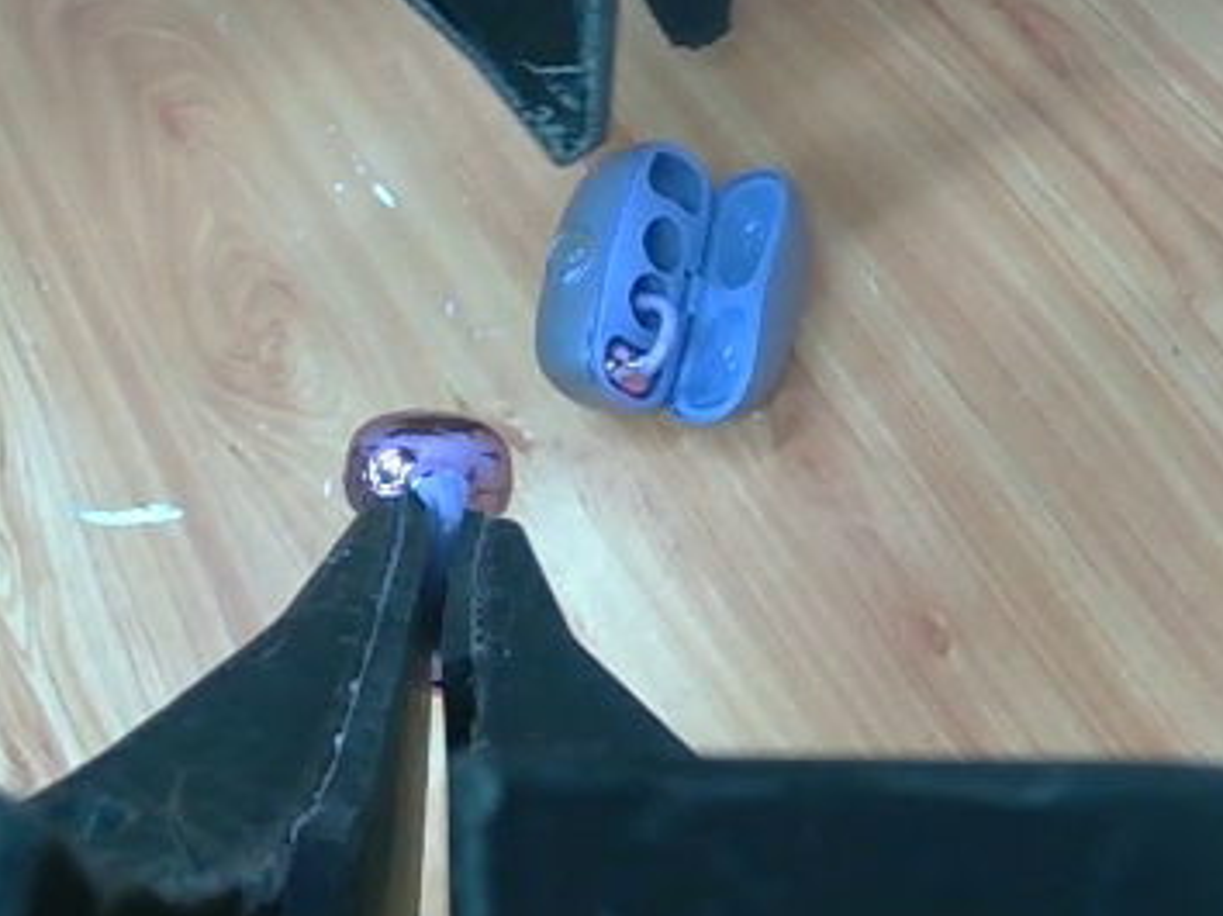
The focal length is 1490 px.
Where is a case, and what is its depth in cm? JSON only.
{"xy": [675, 254], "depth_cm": 33.9}
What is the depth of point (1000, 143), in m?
0.352
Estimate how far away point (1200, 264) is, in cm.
33.1
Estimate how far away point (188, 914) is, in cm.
4.3
